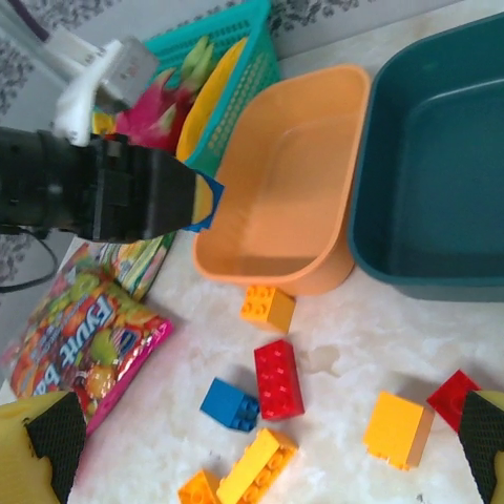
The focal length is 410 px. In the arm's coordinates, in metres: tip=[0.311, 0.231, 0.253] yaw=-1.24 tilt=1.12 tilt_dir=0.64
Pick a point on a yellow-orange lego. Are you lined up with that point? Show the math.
Yellow-orange lego: at (398, 431)
Spot straight below the gripper: (473, 484)
Offset right in the image ≈ -0.034 m
Offset up in the image ≈ 0.032 m
Image right, in the arm's axes = (cos(yaw), sin(yaw)) = (cos(-1.24), sin(-1.24)) = (0.325, -0.946)
Image up, in the arm's axes = (-sin(yaw), cos(yaw)) = (0.946, 0.325)
Move = offset right × image right + offset up × image up = -0.034 × (0.325, -0.946) + 0.032 × (0.946, 0.325) = (0.019, 0.043) m
Target = tip + move = (0.311, 0.231) + (0.019, 0.043) = (0.330, 0.274) m
Length of the move = √(0.019² + 0.043²) = 0.047 m
Lined up (within 0.02 m)? 0.047 ≥ 0.02, so no
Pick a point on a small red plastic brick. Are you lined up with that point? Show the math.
Small red plastic brick: at (446, 401)
Spot straight below the gripper: (473, 484)
Offset right in the image ≈ -0.001 m
Offset up in the image ≈ 0.048 m
Image right, in the arm's axes = (cos(yaw), sin(yaw)) = (cos(-1.24), sin(-1.24)) = (0.325, -0.946)
Image up, in the arm's axes = (-sin(yaw), cos(yaw)) = (0.946, 0.325)
Move = offset right × image right + offset up × image up = -0.001 × (0.325, -0.946) + 0.048 × (0.946, 0.325) = (0.045, 0.017) m
Target = tip + move = (0.311, 0.231) + (0.045, 0.017) = (0.356, 0.248) m
Length of the move = √(0.045² + 0.017²) = 0.048 m
Lined up (within 0.02 m)? 0.048 ≥ 0.02, so no
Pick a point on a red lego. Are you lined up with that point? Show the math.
Red lego: at (281, 401)
Spot straight below the gripper: (473, 484)
Offset right in the image ≈ -0.127 m
Offset up in the image ≈ 0.066 m
Image right, in the arm's axes = (cos(yaw), sin(yaw)) = (cos(-1.24), sin(-1.24)) = (0.325, -0.946)
Image up, in the arm's axes = (-sin(yaw), cos(yaw)) = (0.946, 0.325)
Move = offset right × image right + offset up × image up = -0.127 × (0.325, -0.946) + 0.066 × (0.946, 0.325) = (0.021, 0.142) m
Target = tip + move = (0.311, 0.231) + (0.021, 0.142) = (0.332, 0.373) m
Length of the move = √(0.021² + 0.142²) = 0.144 m
Lined up (within 0.02 m)? 0.144 ≥ 0.02, so no
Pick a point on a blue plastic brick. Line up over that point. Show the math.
Blue plastic brick: at (227, 404)
Spot straight below the gripper: (473, 484)
Offset right in the image ≈ -0.176 m
Offset up in the image ≈ 0.068 m
Image right, in the arm's axes = (cos(yaw), sin(yaw)) = (cos(-1.24), sin(-1.24)) = (0.325, -0.946)
Image up, in the arm's axes = (-sin(yaw), cos(yaw)) = (0.946, 0.325)
Move = offset right × image right + offset up × image up = -0.176 × (0.325, -0.946) + 0.068 × (0.946, 0.325) = (0.007, 0.189) m
Target = tip + move = (0.311, 0.231) + (0.007, 0.189) = (0.318, 0.420) m
Length of the move = √(0.007² + 0.189²) = 0.189 m
Lined up before moving (within 0.02 m)? 0.189 ≥ 0.02, so no
